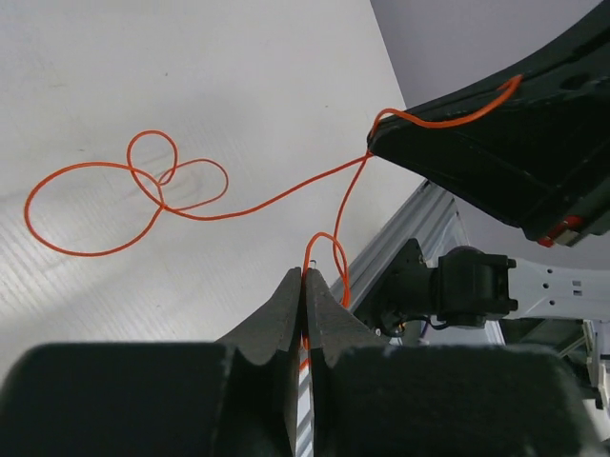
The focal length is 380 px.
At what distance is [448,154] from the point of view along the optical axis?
164 mm

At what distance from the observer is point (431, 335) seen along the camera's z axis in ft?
1.848

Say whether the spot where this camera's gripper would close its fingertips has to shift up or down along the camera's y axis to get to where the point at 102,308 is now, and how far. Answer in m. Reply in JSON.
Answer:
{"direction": "down", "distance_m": 0.031}

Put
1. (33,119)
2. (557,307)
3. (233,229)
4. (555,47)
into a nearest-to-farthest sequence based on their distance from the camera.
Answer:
(555,47) < (33,119) < (233,229) < (557,307)

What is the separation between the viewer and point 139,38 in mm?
298

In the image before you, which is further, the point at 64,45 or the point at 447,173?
the point at 64,45

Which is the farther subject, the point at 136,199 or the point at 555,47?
the point at 136,199

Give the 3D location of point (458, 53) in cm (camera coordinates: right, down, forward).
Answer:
(27.4, -30.4, 60.2)

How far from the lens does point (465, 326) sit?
1.377 feet

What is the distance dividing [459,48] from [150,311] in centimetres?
61.7

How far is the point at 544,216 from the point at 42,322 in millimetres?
281

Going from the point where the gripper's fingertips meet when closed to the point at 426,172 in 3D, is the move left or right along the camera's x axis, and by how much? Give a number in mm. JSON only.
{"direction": "right", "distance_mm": 64}

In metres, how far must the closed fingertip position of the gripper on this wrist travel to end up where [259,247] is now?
0.215

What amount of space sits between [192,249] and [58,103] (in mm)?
137

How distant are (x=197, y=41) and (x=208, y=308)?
239 mm

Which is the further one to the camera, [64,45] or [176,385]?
[64,45]

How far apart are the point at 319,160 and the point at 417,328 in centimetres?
29.4

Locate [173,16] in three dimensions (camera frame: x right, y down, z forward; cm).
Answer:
(-10.3, -19.3, 32.3)

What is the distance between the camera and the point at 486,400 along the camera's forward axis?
0.031 m

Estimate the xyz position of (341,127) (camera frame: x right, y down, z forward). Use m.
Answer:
(0.062, -0.144, 0.483)

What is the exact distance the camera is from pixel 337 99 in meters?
0.485

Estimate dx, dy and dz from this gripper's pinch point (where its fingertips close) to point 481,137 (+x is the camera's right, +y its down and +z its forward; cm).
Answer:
(8.2, -6.0, 0.5)

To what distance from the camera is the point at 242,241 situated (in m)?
0.347

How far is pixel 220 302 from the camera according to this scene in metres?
0.323

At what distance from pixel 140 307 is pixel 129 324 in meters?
0.013

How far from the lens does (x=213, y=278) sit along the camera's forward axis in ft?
1.054

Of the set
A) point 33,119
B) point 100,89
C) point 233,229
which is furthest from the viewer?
point 233,229
